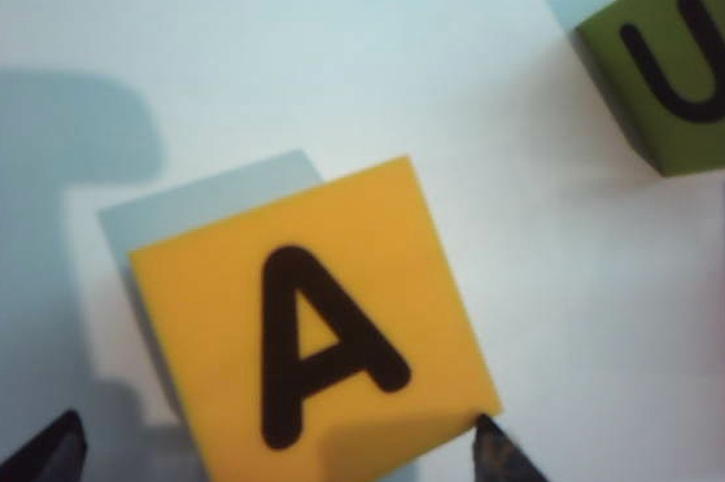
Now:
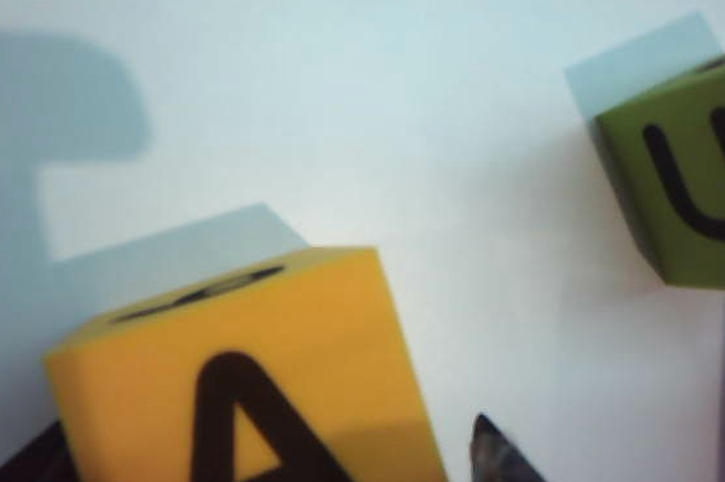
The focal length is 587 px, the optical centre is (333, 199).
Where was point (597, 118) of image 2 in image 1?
[577, 28]
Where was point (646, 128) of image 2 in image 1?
[622, 29]
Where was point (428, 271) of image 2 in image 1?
[441, 189]
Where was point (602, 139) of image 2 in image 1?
[584, 46]
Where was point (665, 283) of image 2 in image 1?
[662, 175]
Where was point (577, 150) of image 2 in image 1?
[562, 61]
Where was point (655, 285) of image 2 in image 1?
[653, 178]
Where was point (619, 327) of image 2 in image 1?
[624, 219]
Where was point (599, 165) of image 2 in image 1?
[586, 73]
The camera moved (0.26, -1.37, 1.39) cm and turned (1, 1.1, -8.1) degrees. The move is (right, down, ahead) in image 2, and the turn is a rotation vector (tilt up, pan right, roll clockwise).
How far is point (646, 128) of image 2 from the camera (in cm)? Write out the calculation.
In image 1: (622, 29)
Lens distortion: small
Corrected for the turn = (622, 29) rotated by (-1, -1.1, 8.1) degrees = (627, 83)
Shift in y = 83 - 128 = -45 px
Pixels from centre = 83 - 199 = -116 px
Depth = (focal length * move down - pixels from centre * move ahead) / shift = (587 * (-1.37) - (-116) * 1.39) / (-45) = (-804.19 - (-161.24)) / (-45) = -642.95 / (-45) = 14.3 cm
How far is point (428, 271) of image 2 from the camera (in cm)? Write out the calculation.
In image 1: (441, 189)
Lens distortion: small
Corrected for the turn = (441, 189) rotated by (-1, -1.1, 8.1) degrees = (429, 214)
Shift in y = 214 - 271 = -57 px
Pixels from centre = 214 - 199 = 15 px
Depth = (focal length * move down - pixels from centre * move ahead) / shift = (587 * (-1.37) - 15 * 1.39) / (-57) = (-804.19 - 20.85) / (-57) = -825.04 / (-57) = 14.5 cm
